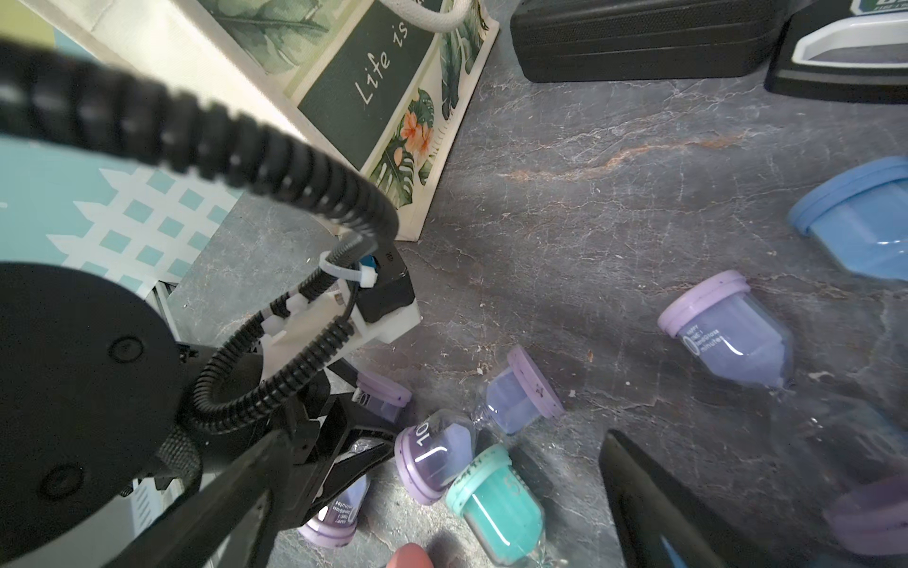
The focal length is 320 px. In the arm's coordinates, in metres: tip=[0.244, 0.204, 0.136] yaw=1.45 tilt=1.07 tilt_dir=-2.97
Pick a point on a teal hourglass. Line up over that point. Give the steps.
Teal hourglass: at (495, 505)
Where the gripper would land: (544, 468)
Error right in the picture ≈ -0.021 m
Error up in the picture ≈ -0.018 m
Picture right, in the arm's axes = (cos(yaw), sin(yaw)) = (cos(1.45), sin(1.45)) = (0.121, 0.993)
Picture up, in the arm's axes = (-sin(yaw), cos(yaw)) = (-0.993, 0.121)
Move = error right * picture right + error up * picture up = -0.021 * (0.121, 0.993) + (-0.018) * (-0.993, 0.121) = (0.015, -0.023) m
Goal = tip + move = (0.244, 0.204) + (0.015, -0.023) = (0.259, 0.181) m
Length of the move = sqrt(0.015^2 + (-0.023)^2) = 0.027 m
Already lined up (within 0.02 m)? 0.027 >= 0.02, so no
